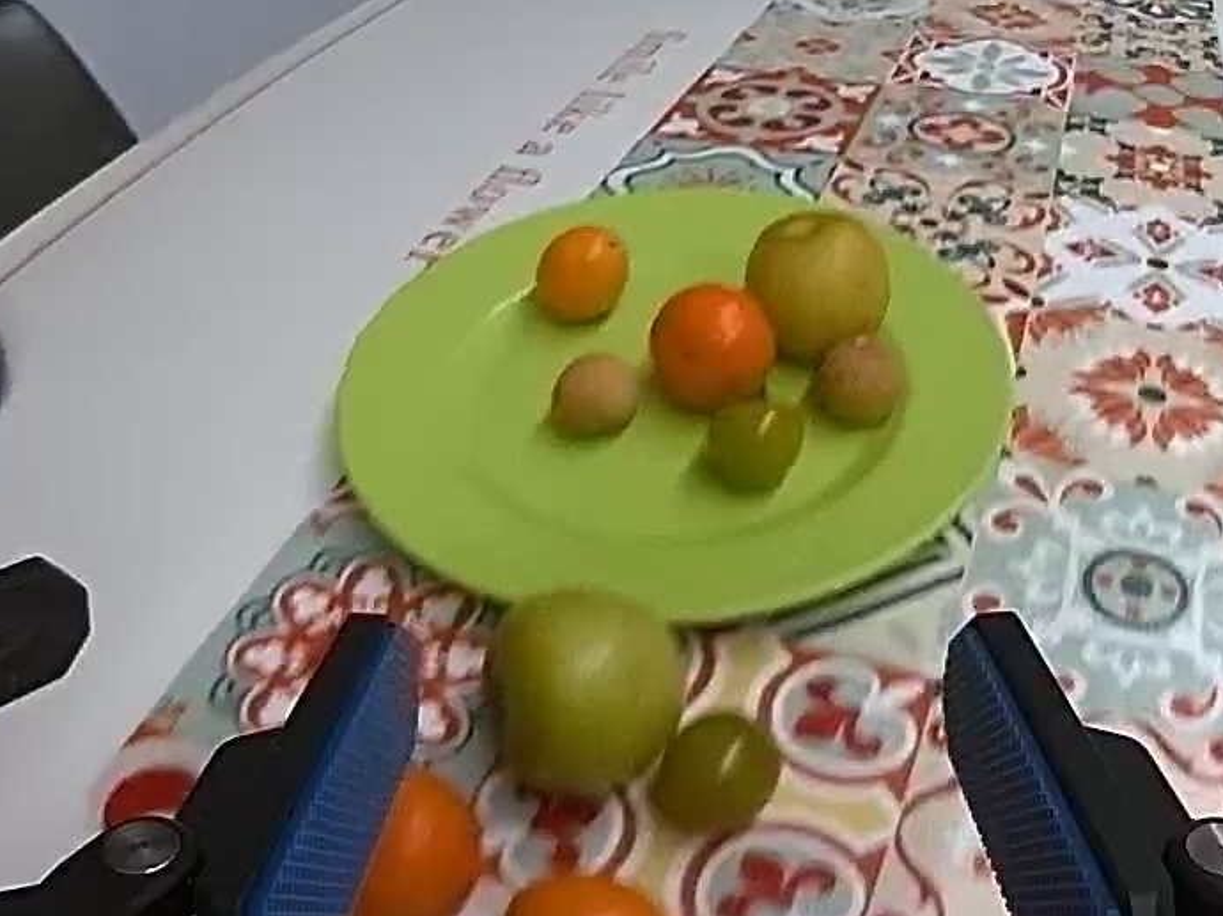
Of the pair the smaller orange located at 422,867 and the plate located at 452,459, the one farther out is the plate.
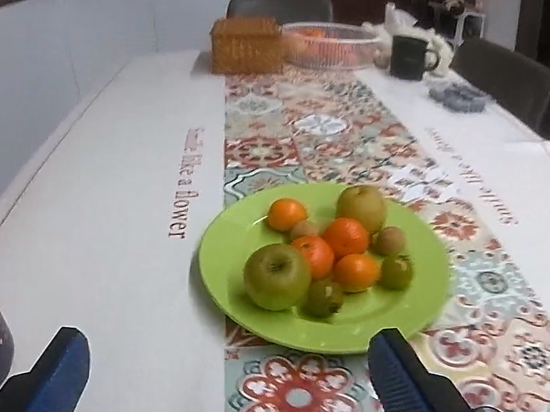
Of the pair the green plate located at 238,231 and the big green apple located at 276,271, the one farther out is the green plate.
